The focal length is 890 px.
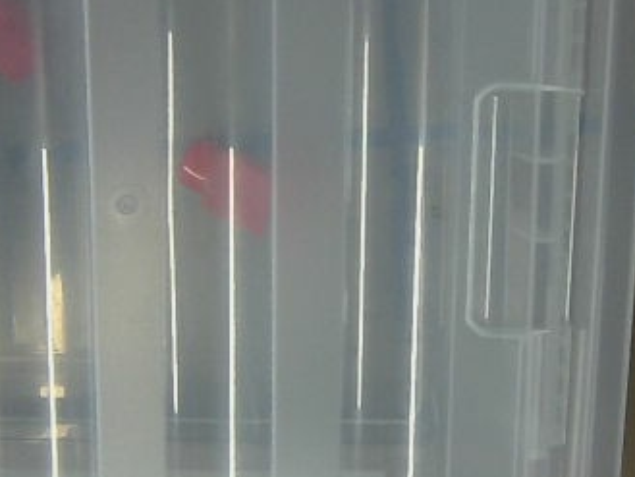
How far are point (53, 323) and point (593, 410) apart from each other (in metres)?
0.194

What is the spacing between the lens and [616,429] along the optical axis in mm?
309

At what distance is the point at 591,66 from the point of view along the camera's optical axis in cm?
28.6

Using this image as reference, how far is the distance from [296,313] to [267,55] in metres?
0.091

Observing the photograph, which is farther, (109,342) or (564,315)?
(109,342)

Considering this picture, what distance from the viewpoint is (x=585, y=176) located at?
294 millimetres

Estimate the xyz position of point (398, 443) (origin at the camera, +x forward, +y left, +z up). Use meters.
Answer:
(0.326, -0.030, -0.074)

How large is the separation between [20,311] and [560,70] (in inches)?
8.13

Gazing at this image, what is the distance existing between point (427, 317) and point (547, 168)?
0.220ft

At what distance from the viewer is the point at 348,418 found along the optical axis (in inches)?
12.85

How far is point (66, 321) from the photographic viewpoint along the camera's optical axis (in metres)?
0.331

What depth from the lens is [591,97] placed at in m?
0.288

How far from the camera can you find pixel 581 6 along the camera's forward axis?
283 mm

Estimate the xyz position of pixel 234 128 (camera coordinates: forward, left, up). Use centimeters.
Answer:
(30.8, 2.8, 3.8)

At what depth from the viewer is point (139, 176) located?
0.316 meters

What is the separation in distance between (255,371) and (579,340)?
0.115m

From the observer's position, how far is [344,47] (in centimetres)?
29.8

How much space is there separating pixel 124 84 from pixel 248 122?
0.043 meters

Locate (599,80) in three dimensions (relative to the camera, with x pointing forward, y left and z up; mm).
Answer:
(287, -94, 53)
